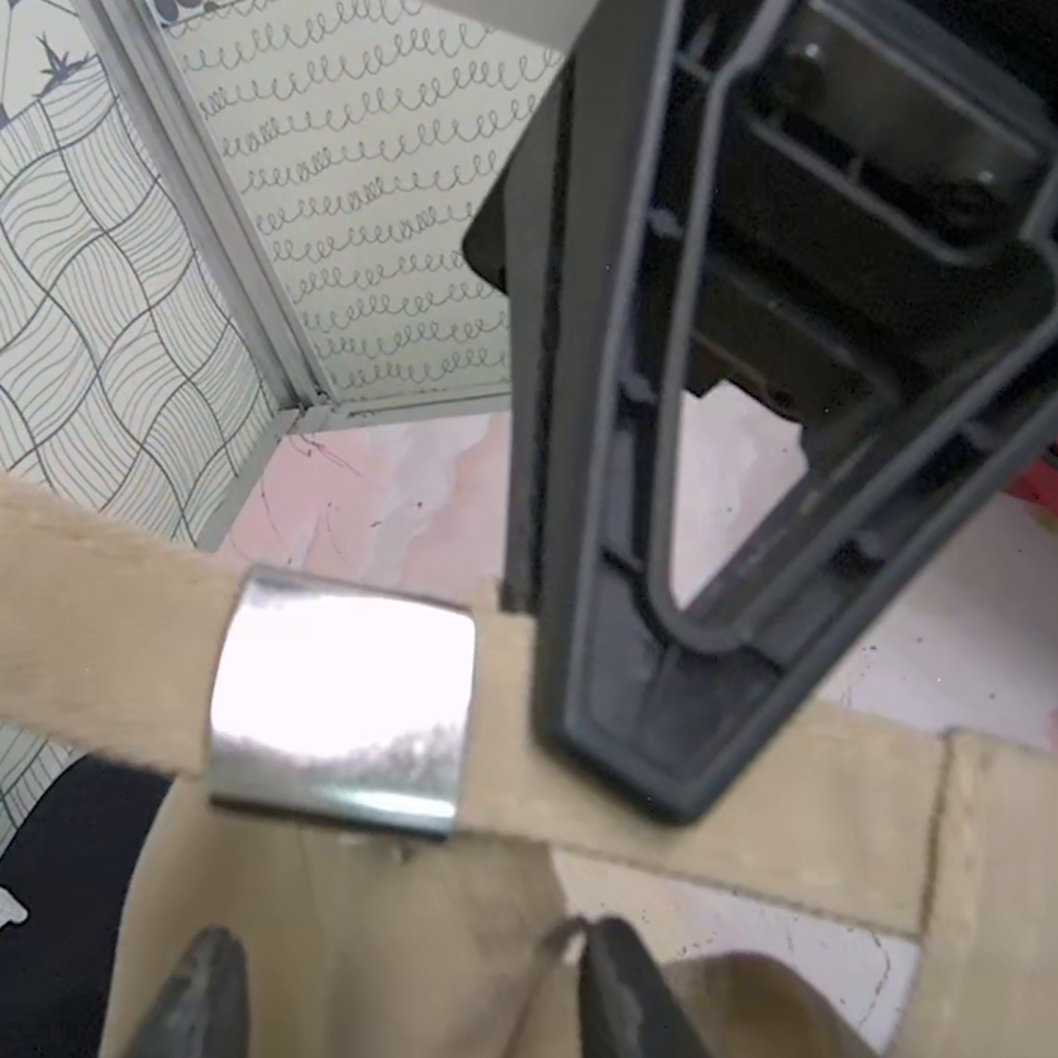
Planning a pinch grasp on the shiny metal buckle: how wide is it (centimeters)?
about 2.1 centimetres
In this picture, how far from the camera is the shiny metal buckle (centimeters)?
about 8.3 centimetres
